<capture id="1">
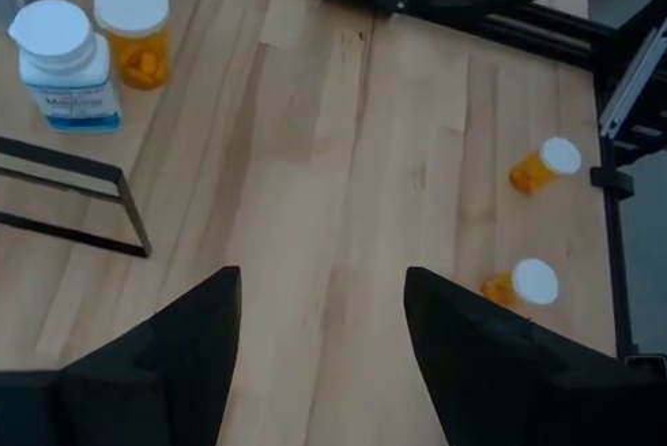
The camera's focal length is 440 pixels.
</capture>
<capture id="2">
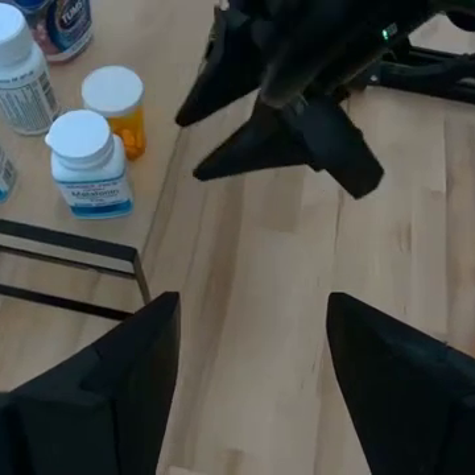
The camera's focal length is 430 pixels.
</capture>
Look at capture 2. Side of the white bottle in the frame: left.
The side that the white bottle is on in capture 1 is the left.
